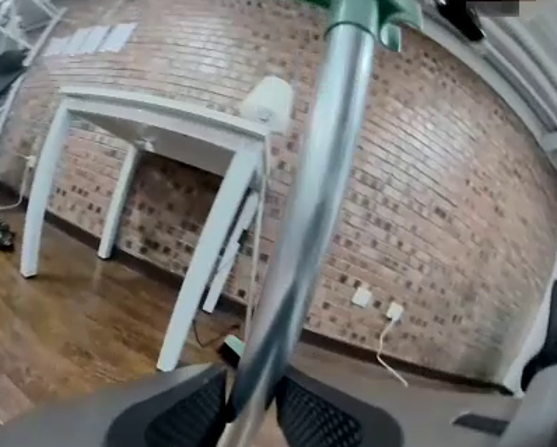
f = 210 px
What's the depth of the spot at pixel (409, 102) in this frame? 115.9 cm
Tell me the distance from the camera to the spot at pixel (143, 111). 49.2 cm
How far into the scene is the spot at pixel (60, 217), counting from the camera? 95.6 cm
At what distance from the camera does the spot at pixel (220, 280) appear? 99.6 cm
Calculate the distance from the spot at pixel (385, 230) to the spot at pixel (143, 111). 119.4 cm
